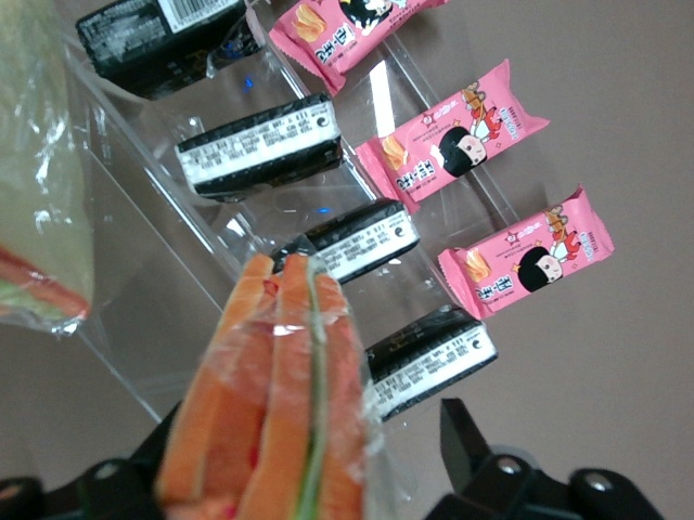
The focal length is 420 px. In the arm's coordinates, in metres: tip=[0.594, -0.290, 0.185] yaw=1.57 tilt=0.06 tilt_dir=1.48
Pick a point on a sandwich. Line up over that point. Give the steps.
Sandwich: pixel (277, 402)
Spot straight below the gripper: (327, 294)
Gap right in the picture ~ -0.011 m
Gap up in the picture ~ 0.022 m (measured parallel to the ground, though from here the point appears below the landing spot)
Picture right, in the arm's axes = (cos(yaw), sin(yaw)) = (cos(1.57), sin(1.57)) = (0.001, 1.000)
Picture up, in the arm's axes = (-sin(yaw), cos(yaw)) = (-1.000, 0.001)
Move = gap right * picture right + gap up * picture up = -0.011 * (0.001, 1.000) + 0.022 * (-1.000, 0.001) = (-0.022, -0.011) m
Goal = tip + move = (0.594, -0.290) + (-0.022, -0.011) = (0.572, -0.301) m
Distance to move = sqrt((-0.022)**2 + (-0.011)**2) = 0.025 m
Lined up before moving (within 0.02 m)? 0.025 >= 0.02, so no
